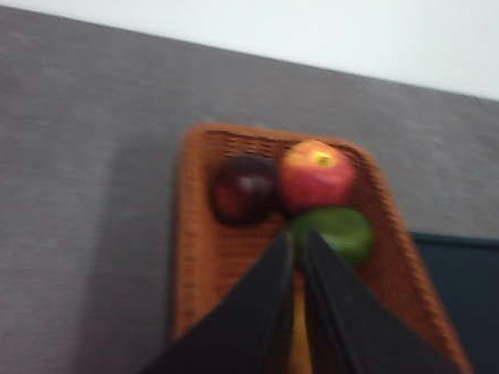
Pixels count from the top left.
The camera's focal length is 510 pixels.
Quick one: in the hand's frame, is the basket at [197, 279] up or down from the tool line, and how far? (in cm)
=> Down 14.7 cm.
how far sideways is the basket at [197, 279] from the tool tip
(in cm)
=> Left 7.0 cm.
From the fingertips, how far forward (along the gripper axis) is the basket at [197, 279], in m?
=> 0.179 m.
